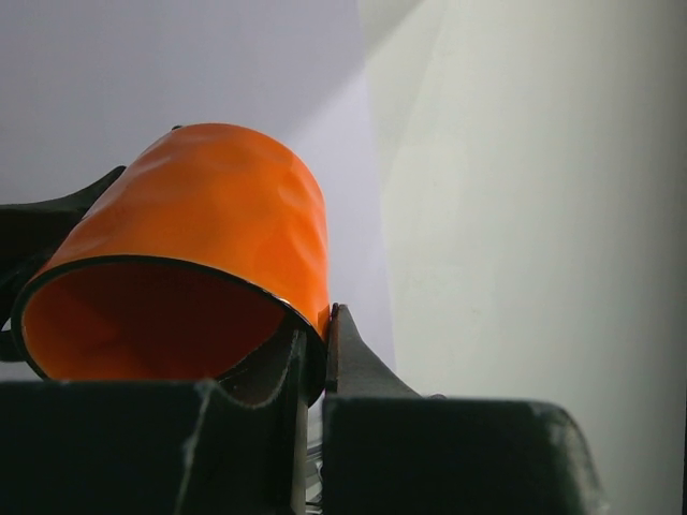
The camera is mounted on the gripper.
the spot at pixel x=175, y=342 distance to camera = 16 centimetres
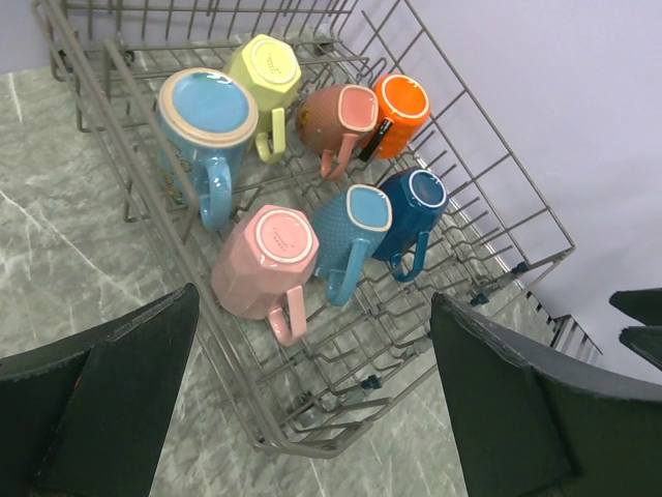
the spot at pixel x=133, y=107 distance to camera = 48 centimetres
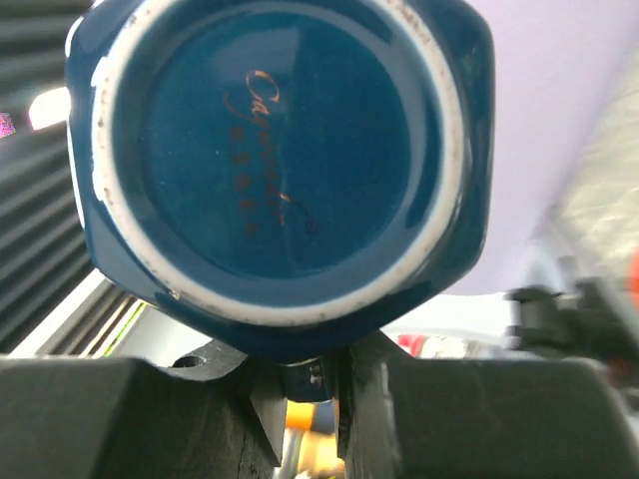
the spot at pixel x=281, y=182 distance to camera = 7 centimetres
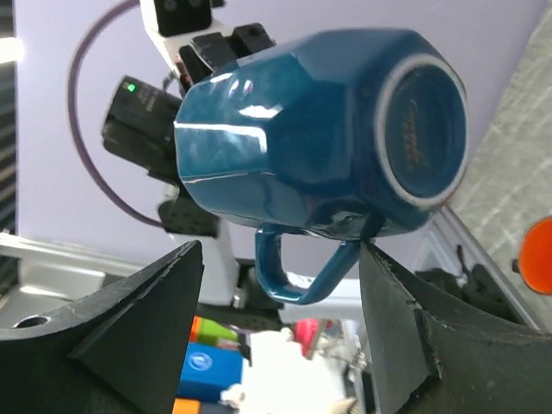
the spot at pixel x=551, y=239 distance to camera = 43 centimetres
